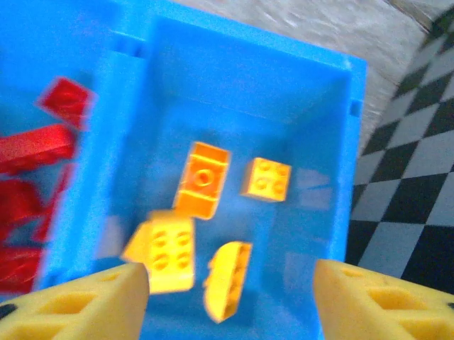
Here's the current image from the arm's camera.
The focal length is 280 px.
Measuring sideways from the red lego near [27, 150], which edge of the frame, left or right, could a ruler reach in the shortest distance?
left
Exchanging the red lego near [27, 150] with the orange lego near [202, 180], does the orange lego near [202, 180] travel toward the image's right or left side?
left
